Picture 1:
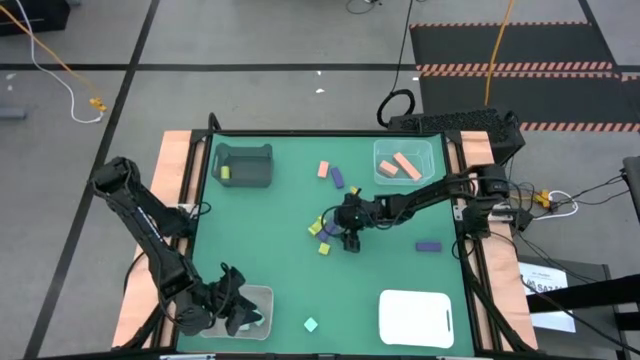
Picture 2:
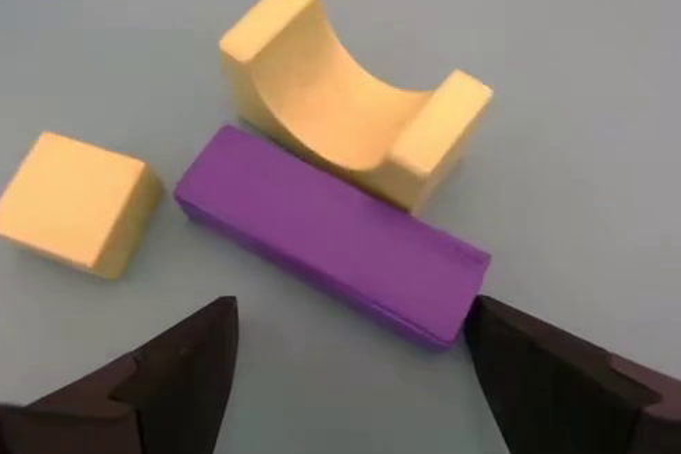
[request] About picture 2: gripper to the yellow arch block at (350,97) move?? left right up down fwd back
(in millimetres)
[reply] I'd say 1 mm right, 48 mm up and 28 mm forward.
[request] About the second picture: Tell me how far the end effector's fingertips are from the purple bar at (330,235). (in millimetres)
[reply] About 20 mm.
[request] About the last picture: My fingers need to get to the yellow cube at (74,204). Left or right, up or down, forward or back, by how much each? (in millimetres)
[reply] Looks like 67 mm left, 25 mm up and 9 mm forward.
